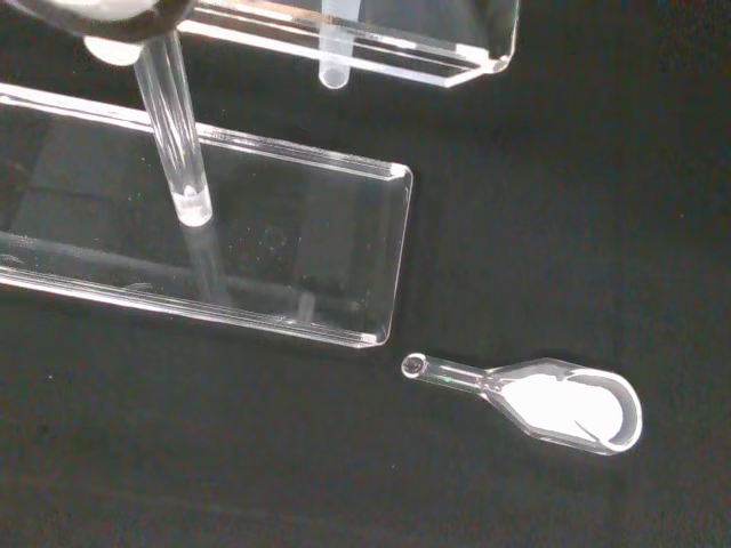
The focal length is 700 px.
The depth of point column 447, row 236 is 14 inches.
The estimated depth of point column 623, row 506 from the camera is 12 inches.
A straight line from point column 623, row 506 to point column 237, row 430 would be 7 inches long.
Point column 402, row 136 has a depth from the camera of 14 inches.
